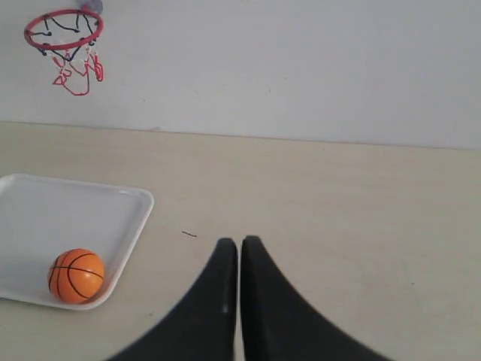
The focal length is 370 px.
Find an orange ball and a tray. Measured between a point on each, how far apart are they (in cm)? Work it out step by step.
Orange ball: at (75, 275), depth ≈ 40.4 cm
Tray: at (46, 217), depth ≈ 53.6 cm
Offset across the image ≈ 10.9 cm
Depth offset = 53.6 - 40.4 = 13.2 cm
Distance = √(offset across the image² + depth offset²) = √(10.9² + 13.2²) = 17.1 cm
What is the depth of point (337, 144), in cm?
67.3
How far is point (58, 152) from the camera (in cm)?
65.6
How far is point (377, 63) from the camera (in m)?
0.568
